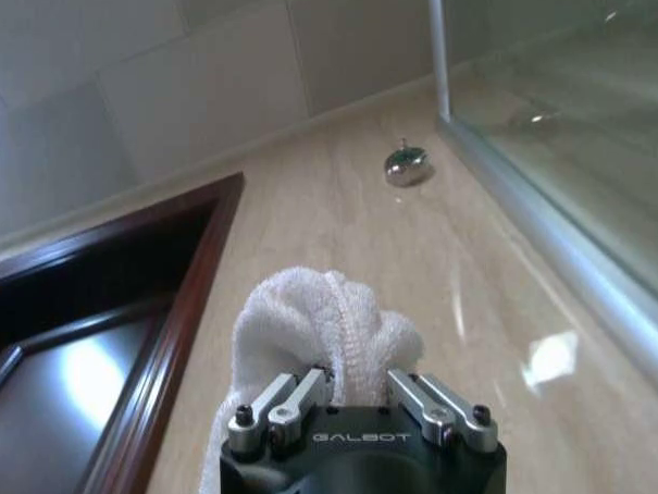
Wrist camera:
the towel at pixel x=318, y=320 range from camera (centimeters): 21.4
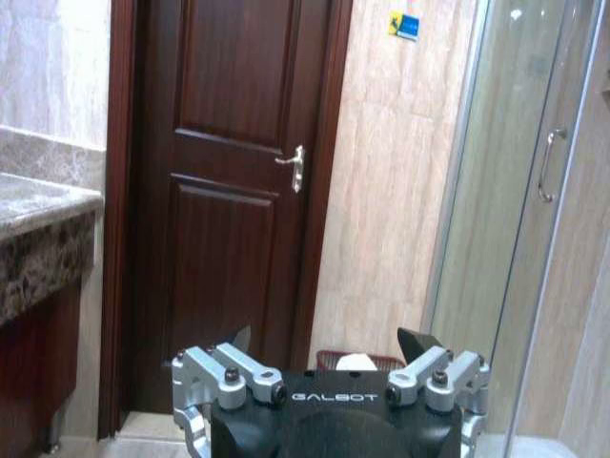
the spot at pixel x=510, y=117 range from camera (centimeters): 110.0
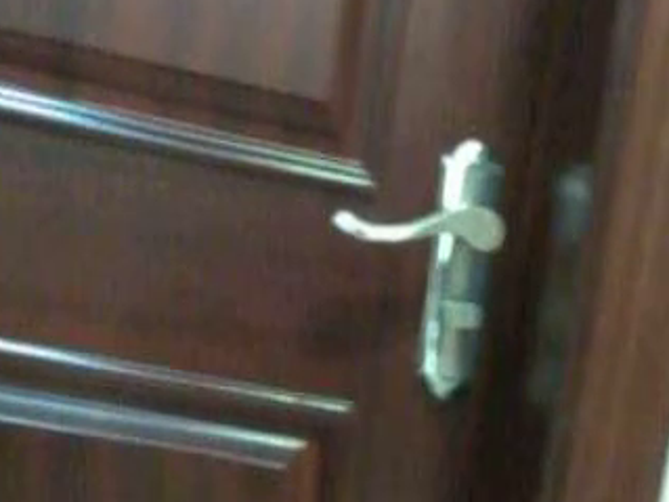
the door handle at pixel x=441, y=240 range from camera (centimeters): 53.2
